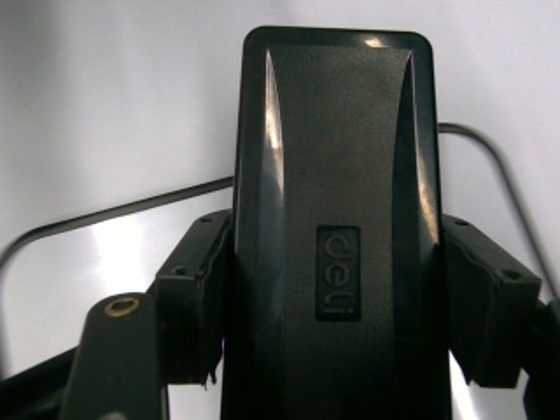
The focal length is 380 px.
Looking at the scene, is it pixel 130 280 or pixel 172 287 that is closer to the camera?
pixel 172 287

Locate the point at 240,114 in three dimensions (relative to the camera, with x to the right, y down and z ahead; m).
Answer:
(-0.009, -0.021, 0.085)

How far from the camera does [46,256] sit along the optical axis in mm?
115

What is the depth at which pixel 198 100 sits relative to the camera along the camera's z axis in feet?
0.426

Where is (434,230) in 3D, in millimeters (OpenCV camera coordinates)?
(33, 4, 79)

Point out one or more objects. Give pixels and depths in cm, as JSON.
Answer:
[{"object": "black box", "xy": [331, 217], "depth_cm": 7.9}]

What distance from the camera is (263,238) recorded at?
0.079 m

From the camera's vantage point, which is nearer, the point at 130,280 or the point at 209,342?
the point at 209,342

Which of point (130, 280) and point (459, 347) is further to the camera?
point (130, 280)

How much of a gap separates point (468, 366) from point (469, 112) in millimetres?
96

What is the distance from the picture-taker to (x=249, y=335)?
0.248 feet

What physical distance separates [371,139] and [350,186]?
12 millimetres

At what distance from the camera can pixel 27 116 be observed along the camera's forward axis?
0.127 m

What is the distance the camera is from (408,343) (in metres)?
0.073

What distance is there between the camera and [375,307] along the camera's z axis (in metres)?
0.075

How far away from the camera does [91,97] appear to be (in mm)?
129

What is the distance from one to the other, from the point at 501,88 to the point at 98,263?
148mm

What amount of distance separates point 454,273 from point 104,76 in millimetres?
124
